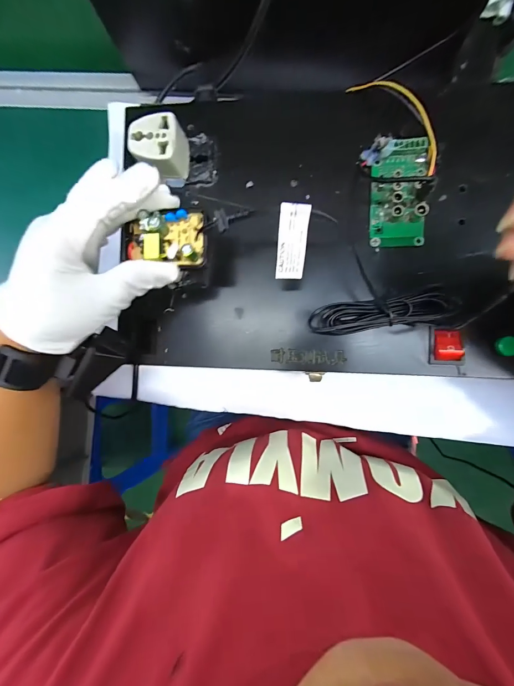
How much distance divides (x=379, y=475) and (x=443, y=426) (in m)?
0.097

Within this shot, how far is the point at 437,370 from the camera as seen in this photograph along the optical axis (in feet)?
0.798

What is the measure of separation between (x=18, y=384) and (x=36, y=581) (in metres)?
0.126

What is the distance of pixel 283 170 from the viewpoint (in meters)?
0.261

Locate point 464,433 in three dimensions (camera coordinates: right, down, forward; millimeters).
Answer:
(194, 85, 293)

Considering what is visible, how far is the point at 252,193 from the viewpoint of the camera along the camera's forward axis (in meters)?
0.264

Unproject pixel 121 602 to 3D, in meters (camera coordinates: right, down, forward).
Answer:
(-0.078, 0.149, 0.180)

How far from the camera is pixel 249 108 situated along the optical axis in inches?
11.59

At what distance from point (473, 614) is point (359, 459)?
116 mm

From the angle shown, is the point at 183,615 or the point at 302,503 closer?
the point at 183,615

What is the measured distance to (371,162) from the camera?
24.8 cm

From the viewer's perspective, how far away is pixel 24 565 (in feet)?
0.667

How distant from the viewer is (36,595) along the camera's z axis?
0.188 metres

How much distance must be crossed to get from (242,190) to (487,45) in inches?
10.33

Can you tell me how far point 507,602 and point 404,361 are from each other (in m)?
0.152

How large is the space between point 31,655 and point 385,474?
0.245 m

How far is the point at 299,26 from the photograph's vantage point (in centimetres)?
27.2

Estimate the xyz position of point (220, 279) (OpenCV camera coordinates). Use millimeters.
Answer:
(-33, -57, 284)

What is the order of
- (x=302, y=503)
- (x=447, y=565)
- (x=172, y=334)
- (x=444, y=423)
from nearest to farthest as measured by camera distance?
(x=447, y=565)
(x=302, y=503)
(x=172, y=334)
(x=444, y=423)

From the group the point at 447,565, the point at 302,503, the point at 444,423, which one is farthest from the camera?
the point at 444,423

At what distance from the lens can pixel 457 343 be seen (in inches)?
9.39

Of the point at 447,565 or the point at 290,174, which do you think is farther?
the point at 290,174

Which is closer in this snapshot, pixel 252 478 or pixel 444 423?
pixel 252 478
